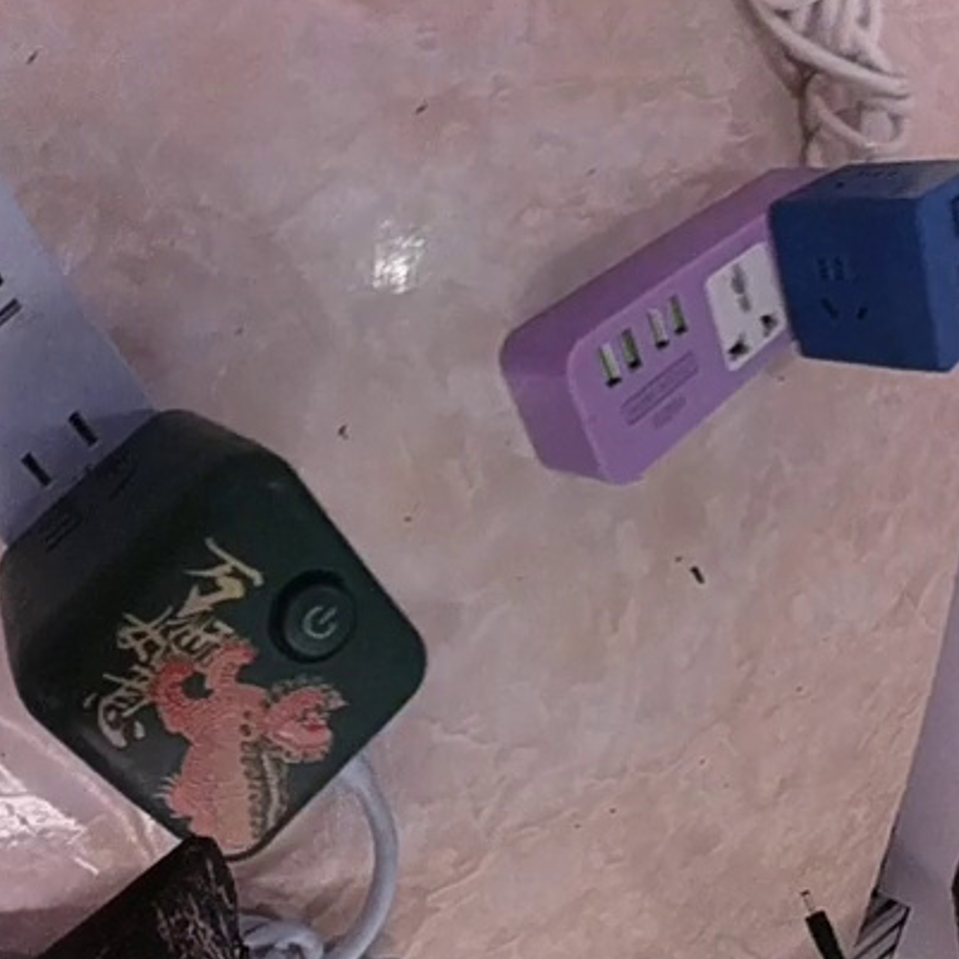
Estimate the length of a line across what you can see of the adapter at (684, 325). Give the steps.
Real size ≈ 5.5 cm
Edges: (636, 251), (728, 394)
Size in the image = √((728 − 636)² + (394 − 251)²) = 170 px
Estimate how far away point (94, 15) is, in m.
0.153
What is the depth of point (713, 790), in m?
0.368
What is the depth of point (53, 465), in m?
0.146
